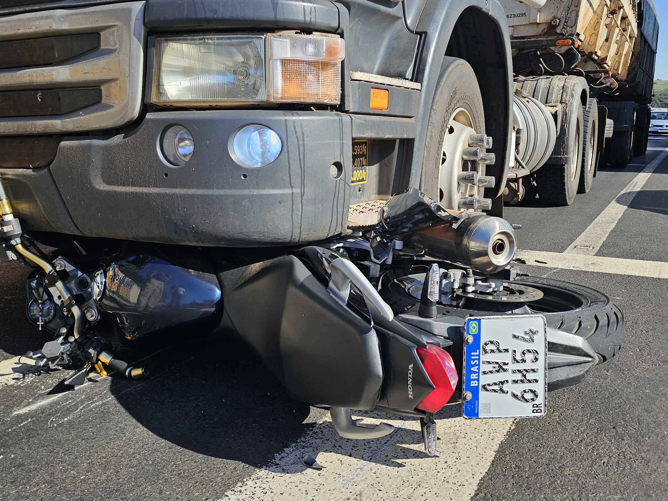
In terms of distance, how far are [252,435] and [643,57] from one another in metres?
14.7

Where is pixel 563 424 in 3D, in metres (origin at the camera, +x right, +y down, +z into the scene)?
(0.78, 0.59, 2.23)

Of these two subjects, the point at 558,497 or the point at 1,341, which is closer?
the point at 558,497

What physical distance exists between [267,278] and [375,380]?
1.73ft

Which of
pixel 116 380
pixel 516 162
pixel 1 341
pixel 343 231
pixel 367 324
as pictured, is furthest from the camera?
pixel 516 162

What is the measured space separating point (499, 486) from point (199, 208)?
1.19 meters

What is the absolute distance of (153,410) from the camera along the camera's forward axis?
7.56 ft

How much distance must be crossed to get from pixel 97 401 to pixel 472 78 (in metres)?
2.37

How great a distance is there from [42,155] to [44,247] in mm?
2576

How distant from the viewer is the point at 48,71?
2.11 metres

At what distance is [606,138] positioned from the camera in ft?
42.4

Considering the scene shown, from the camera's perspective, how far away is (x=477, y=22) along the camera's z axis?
3449mm

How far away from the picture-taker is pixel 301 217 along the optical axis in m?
1.97

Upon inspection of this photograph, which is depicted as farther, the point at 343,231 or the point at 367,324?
the point at 343,231

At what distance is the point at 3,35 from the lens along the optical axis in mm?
2154

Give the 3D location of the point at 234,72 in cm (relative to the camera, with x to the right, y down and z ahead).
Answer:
(-29, -52, 191)

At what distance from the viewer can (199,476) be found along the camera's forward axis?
6.24 feet

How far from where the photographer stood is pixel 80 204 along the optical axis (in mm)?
2147

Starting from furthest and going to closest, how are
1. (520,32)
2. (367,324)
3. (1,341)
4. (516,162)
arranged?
(520,32)
(516,162)
(1,341)
(367,324)

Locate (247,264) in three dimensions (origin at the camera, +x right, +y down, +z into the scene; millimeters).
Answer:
(-297, 47, 2223)

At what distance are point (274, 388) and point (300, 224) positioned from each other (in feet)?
2.65

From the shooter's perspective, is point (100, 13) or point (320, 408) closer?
point (100, 13)

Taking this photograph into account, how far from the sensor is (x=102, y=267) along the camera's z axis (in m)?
2.53
